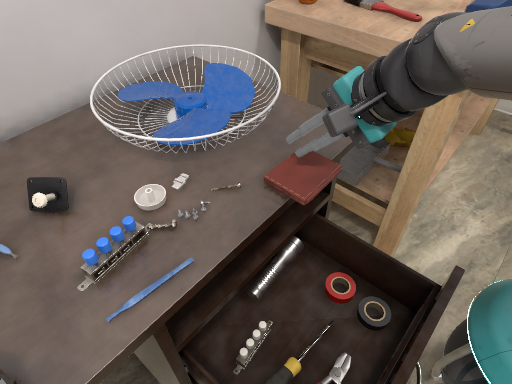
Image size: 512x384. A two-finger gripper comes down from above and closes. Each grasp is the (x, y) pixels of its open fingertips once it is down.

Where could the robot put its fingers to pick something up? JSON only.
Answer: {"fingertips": [[22, 200], [75, 194]]}

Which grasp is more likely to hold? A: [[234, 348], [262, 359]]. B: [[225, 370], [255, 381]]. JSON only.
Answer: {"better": "A", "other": "misses"}

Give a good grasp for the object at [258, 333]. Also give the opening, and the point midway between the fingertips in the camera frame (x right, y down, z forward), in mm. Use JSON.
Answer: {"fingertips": [[245, 338], [262, 350]], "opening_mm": 39, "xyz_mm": [-4, 284, 651]}

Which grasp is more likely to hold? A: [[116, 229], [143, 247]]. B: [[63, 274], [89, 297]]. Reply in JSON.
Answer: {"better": "A", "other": "misses"}

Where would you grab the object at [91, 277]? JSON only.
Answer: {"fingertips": [[90, 247], [135, 261]]}

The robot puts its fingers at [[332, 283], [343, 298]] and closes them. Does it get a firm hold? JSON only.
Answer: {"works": false, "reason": "too_narrow"}

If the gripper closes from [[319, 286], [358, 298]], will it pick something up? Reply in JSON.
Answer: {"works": true}

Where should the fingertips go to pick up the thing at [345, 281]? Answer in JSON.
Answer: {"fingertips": [[325, 276], [350, 305]]}

